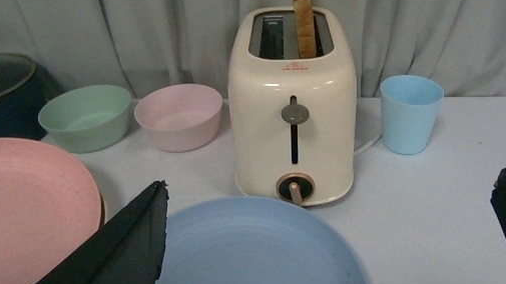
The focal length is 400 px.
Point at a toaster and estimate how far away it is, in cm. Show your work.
Location: (292, 104)
Opposite edges: (229, 106), (355, 106)
Size in pixels = 355 - 229 = 126 px
Actual size ~ 12.1 cm
Distance from the camera = focal length * actual size / size in pixels = 400 * 12.1 / 126 = 38.4 cm
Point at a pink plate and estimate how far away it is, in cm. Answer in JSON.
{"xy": [31, 199], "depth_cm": 44.1}
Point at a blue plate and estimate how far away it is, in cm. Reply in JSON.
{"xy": [254, 263], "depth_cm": 36.8}
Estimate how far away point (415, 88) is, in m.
0.521
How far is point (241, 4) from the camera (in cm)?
51.7
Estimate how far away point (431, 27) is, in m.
0.546
